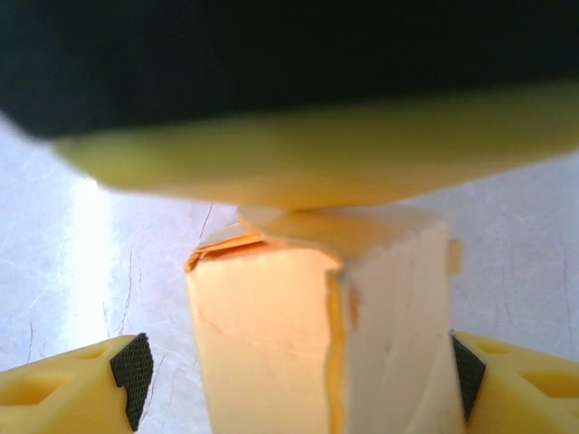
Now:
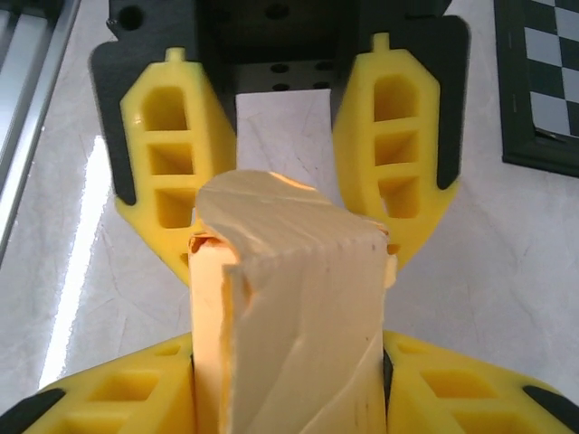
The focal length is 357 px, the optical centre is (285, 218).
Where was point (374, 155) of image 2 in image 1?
moved
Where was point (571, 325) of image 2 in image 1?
out of view
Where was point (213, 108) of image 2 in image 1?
moved
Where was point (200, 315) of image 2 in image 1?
moved
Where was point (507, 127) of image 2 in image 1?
out of view
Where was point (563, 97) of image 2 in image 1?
out of view
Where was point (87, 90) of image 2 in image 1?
out of view
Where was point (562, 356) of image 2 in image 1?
out of view
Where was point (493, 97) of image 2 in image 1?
out of view
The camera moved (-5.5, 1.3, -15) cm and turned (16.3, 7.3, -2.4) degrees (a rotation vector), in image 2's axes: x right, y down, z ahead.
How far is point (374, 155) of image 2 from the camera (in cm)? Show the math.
In image 1: it moved, so can't triangulate
Depth by eye ≈ 8.8 cm
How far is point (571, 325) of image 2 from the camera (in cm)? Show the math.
In image 1: out of view, so can't triangulate
Depth by eye ≈ 33.2 cm
